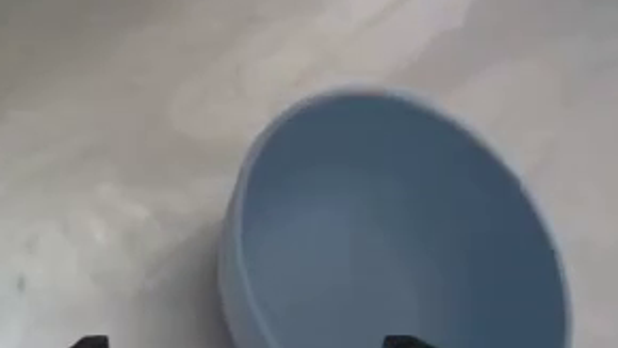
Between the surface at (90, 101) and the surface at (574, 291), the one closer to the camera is the surface at (90, 101).
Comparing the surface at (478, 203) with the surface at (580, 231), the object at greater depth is the surface at (580, 231).
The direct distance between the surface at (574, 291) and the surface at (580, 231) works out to 42 millimeters.
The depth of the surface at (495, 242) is 322 millimeters.
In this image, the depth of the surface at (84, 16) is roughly 334 millimeters.
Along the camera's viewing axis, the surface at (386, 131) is 313 millimeters out.
